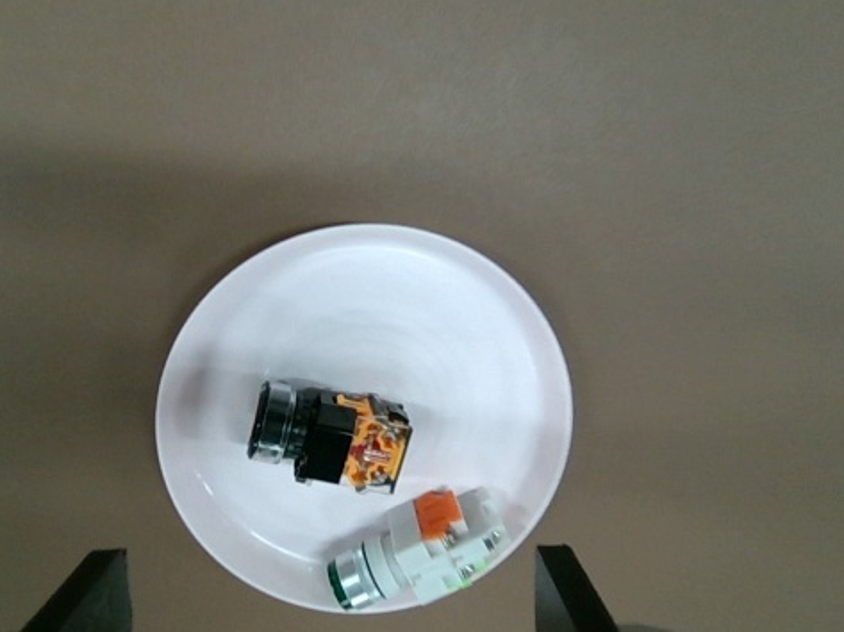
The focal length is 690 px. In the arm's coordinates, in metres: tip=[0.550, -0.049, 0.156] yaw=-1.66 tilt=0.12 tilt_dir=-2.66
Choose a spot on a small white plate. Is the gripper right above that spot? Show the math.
Small white plate: pixel (395, 313)
Going straight down, the gripper lands at: (327, 366)
Offset right in the image ~ 0.031 m
Offset up in the image ~ 0.025 m
Image right, in the arm's axes = (cos(yaw), sin(yaw)) = (cos(-1.66), sin(-1.66)) = (-0.089, -0.996)
Image up, in the arm's axes = (-sin(yaw), cos(yaw)) = (0.996, -0.089)
Move = offset right * image right + offset up * image up = 0.031 * (-0.089, -0.996) + 0.025 * (0.996, -0.089) = (0.022, -0.033) m
Target = tip + move = (0.550, -0.049) + (0.022, -0.033) = (0.572, -0.082) m
Length of the move = sqrt(0.022**2 + (-0.033)**2) = 0.040 m
Lined up (within 0.02 m)? 0.040 >= 0.02, so no
